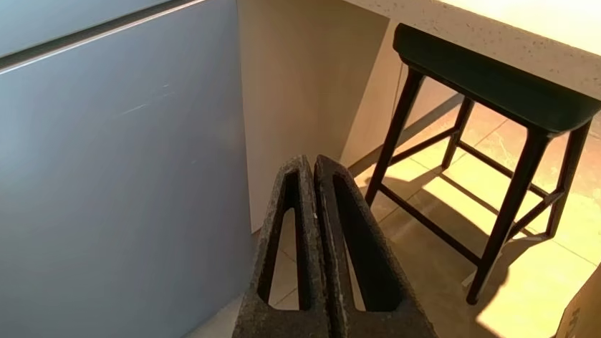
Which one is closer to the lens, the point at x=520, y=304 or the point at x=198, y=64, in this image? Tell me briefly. The point at x=198, y=64.
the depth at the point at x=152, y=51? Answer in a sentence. The depth is 0.675 meters.
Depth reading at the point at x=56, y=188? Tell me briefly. Roughly 0.650 meters from the viewpoint.
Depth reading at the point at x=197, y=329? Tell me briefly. 1.136 meters or so.
